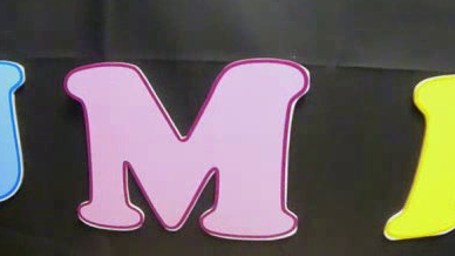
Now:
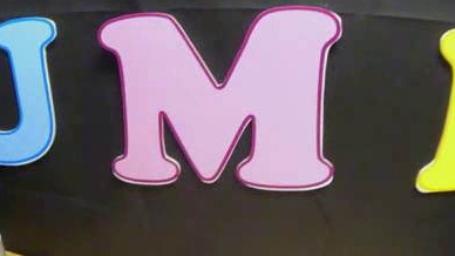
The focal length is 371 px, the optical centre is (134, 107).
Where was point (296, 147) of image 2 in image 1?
[259, 198]
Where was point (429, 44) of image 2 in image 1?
[402, 94]
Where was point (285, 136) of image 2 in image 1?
[249, 188]
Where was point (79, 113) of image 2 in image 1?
[45, 158]
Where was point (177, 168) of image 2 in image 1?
[141, 216]
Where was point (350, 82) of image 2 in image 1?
[317, 134]
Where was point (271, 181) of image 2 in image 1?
[235, 230]
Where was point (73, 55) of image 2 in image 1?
[40, 102]
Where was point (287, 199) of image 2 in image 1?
[251, 247]
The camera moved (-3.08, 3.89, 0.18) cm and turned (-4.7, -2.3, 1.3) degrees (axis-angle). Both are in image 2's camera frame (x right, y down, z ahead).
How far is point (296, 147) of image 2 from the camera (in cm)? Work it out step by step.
In image 1: (259, 198)
Lens distortion: too large to triangulate
Depth by eye ≈ 50.8 cm
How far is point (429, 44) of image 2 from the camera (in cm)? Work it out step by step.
In image 1: (402, 94)
Lens distortion: too large to triangulate
Depth by eye ≈ 40.0 cm
